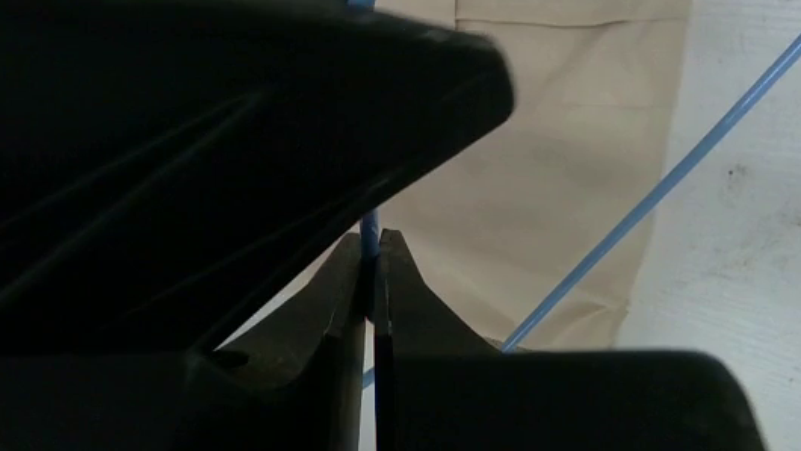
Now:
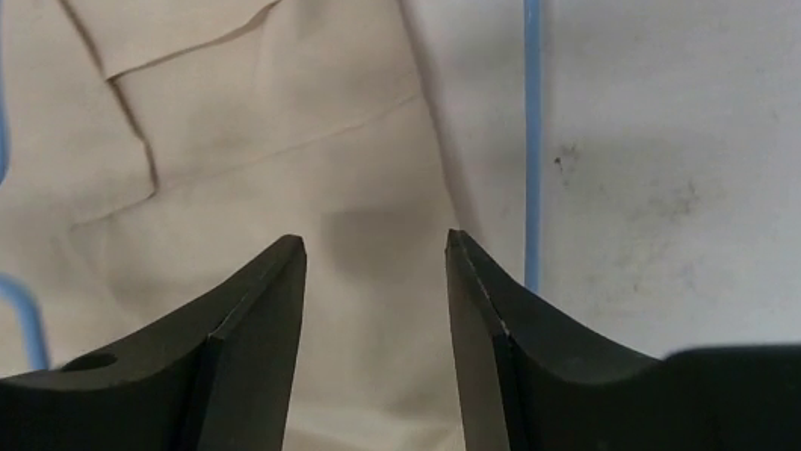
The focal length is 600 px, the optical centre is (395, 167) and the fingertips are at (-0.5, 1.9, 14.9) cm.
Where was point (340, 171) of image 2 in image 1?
[597, 129]
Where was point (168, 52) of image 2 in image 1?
[513, 20]
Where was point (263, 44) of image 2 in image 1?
[600, 40]
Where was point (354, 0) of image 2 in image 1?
[666, 38]
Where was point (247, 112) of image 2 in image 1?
[551, 74]
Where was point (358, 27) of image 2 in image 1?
[661, 54]
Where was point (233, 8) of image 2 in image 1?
[583, 13]
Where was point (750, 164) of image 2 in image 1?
out of view
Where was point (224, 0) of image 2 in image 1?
[574, 6]
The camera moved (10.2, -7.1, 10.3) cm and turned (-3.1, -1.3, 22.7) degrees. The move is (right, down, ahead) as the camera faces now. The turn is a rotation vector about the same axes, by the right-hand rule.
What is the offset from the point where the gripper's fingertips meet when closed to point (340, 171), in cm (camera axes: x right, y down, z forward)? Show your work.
Match in image 1: (597, 129)
Lens distortion: small
Without the rotation = (597, 129) rotated by (3.1, 1.3, -22.7) degrees = (576, 18)
Disparity in x = 576 - 340 = 236 px
Pixels from centre = 576 - 395 = 181 px
Depth = (focal length * move right - pixels from centre * move ahead) / disparity = (600 * 10.2 - 181 * 10.3) / 236 = (6120 - 1864.3) / 236 = 4255.7 / 236 = 18.0 cm
Right of the camera = (x - centre x) * depth / focal length = (340 - 395) * 18.0 / 600 = -1.6 cm
Down from the camera = (y - centre y) * depth / focal length = (171 - 167) * 18.0 / 600 = 0.1 cm
From the fingertips = (right, down, depth) - fingertips = (-1.6, 0.1, 18.0) - (-0.5, 1.9, 14.9) = (-1.1, -1.8, 3.1) cm
If I closed now, would that point be between the fingertips? no
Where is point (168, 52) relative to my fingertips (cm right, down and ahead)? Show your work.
Match in image 1: (513, 20)
Lens distortion: small
Without the rotation = (513, 20) rotated by (3.1, 1.3, -22.7) degrees = (455, -52)
Disparity in x = 455 - 168 = 287 px
Pixels from centre = 455 - 395 = 60 px
Depth = (focal length * move right - pixels from centre * move ahead) / disparity = (600 * 10.2 - 60 * 10.3) / 287 = (6120 - 618) / 287 = 5502 / 287 = 19.2 cm
Right of the camera = (x - centre x) * depth / focal length = (168 - 395) * 19.2 / 600 = -7.3 cm
Down from the camera = (y - centre y) * depth / focal length = (52 - 167) * 19.2 / 600 = -3.7 cm
From the fingertips = (right, down, depth) - fingertips = (-7.3, -3.7, 19.2) - (-0.5, 1.9, 14.9) = (-6.8, -5.6, 4.3) cm
If I closed now, would that point be between the fingertips? no
